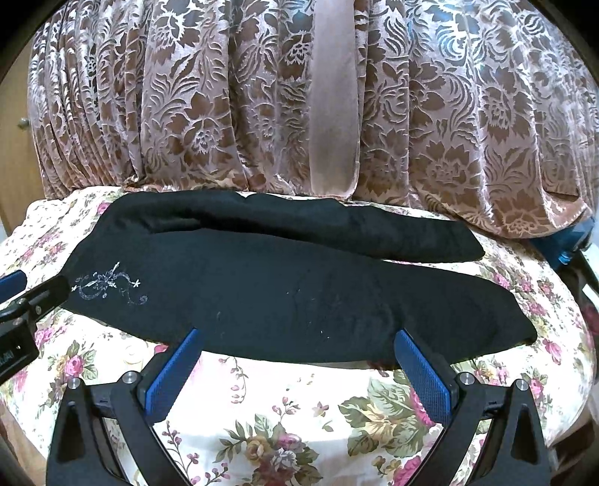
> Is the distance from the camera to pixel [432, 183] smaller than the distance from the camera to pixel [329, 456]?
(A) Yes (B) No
B
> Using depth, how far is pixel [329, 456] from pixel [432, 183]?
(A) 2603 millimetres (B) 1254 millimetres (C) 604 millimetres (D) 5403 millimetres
C
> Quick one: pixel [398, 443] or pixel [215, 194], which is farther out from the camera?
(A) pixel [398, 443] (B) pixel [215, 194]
B
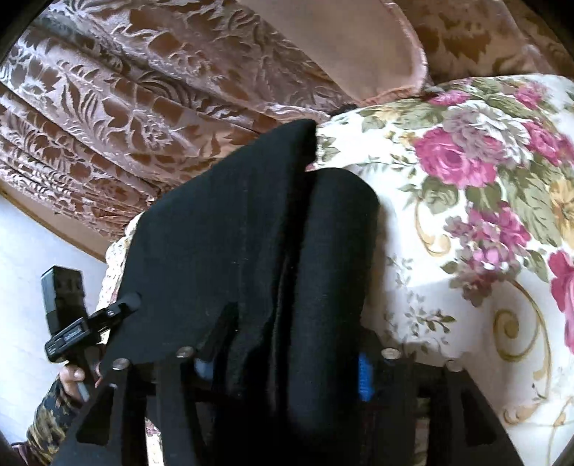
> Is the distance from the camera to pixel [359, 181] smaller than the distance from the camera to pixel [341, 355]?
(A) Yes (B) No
B
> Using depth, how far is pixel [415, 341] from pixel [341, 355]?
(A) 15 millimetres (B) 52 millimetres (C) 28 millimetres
B
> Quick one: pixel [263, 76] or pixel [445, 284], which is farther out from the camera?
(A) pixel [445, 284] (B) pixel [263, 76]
B
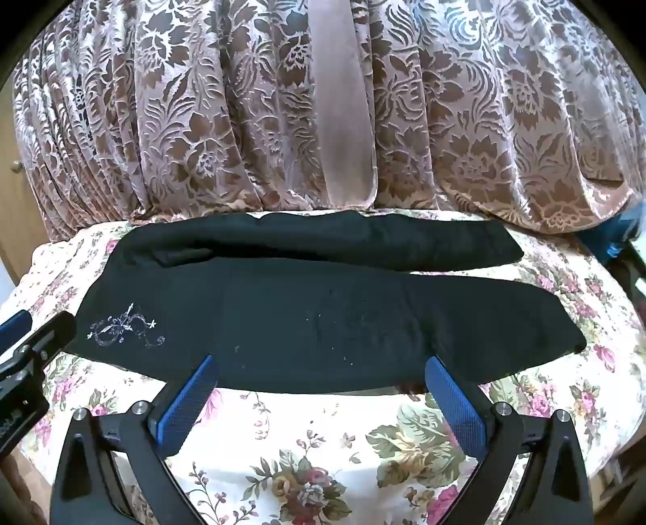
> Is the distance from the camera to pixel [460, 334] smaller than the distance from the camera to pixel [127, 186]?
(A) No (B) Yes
B
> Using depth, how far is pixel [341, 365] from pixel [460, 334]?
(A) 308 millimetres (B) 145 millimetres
B
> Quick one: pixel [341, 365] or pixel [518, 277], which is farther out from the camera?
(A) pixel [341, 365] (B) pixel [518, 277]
B
